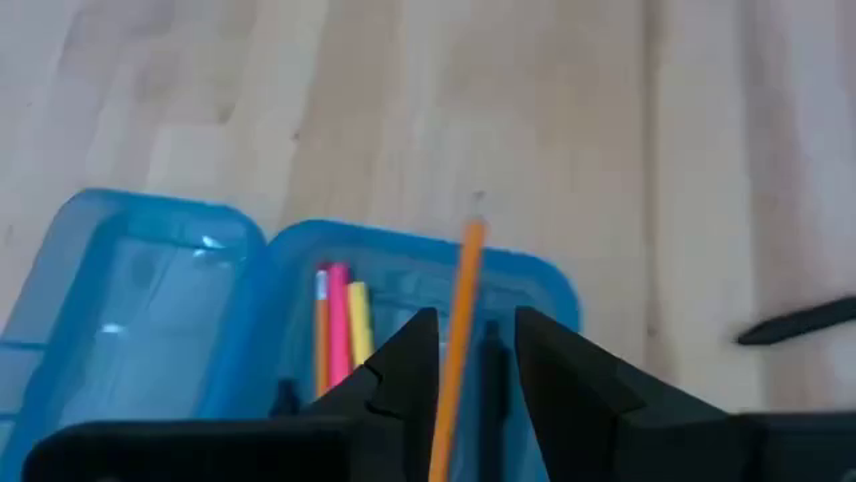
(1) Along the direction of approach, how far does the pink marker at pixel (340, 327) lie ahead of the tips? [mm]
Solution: 71 mm
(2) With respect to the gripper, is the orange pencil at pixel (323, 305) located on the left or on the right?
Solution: Left
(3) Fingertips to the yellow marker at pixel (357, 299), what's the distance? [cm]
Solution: 10 cm
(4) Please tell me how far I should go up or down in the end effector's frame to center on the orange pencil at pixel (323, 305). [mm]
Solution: 37 mm down
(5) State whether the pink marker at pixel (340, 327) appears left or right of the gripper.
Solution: Left
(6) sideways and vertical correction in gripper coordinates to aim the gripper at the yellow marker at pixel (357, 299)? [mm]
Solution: 44 mm to the left and 35 mm down
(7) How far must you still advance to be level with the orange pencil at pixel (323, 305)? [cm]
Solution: 8 cm
